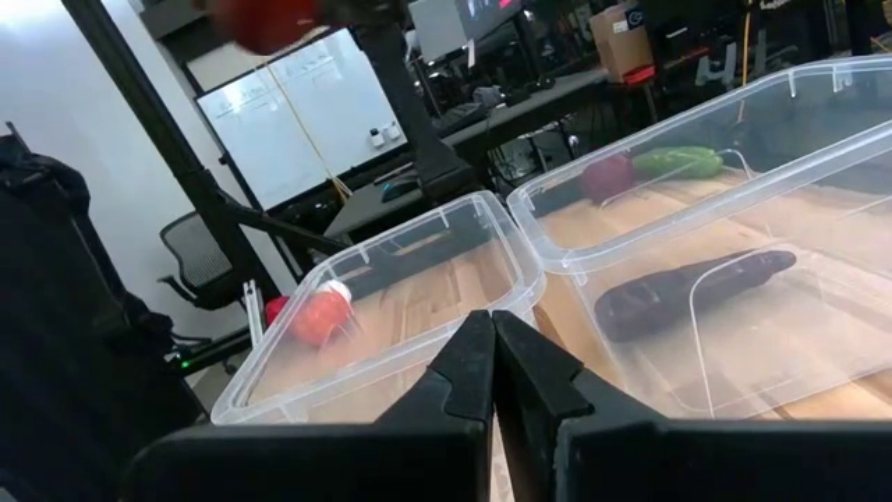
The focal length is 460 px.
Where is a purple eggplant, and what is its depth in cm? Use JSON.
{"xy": [639, 308], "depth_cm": 22.4}
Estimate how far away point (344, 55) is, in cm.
305.6
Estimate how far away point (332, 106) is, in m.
3.148
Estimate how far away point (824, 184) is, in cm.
20.5
